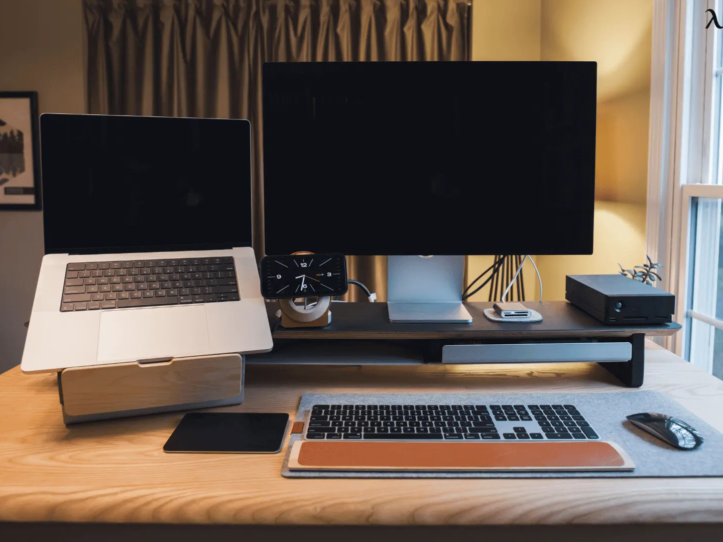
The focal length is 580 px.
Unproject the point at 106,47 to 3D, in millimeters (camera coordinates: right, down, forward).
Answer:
(-1273, -1116, 2919)

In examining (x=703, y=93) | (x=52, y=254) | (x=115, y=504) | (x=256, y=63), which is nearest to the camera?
(x=115, y=504)

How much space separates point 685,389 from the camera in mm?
1015

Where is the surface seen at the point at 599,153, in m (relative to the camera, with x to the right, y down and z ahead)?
(0.85, -0.42, 2.04)

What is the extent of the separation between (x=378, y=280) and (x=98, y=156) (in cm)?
206

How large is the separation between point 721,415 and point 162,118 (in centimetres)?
108

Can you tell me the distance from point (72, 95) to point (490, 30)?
2108 mm

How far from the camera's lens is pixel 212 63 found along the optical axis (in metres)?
2.93

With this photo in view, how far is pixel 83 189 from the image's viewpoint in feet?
3.43

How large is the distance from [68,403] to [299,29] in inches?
96.6

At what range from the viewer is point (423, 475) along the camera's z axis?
0.70 meters

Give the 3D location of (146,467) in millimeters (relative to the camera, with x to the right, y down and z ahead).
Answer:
(-270, 247, 734)

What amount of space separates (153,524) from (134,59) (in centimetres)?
275

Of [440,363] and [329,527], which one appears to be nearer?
[329,527]

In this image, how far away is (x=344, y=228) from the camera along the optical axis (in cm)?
115

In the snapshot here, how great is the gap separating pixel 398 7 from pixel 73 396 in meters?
2.53

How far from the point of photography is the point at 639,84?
175cm

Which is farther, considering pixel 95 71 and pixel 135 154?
pixel 95 71

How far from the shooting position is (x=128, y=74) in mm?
2915

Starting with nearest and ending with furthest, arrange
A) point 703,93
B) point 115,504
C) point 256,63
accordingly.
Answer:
point 115,504, point 703,93, point 256,63

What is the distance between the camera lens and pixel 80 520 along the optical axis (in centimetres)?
65

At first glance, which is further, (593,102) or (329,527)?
(593,102)

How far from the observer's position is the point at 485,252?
3.76 ft
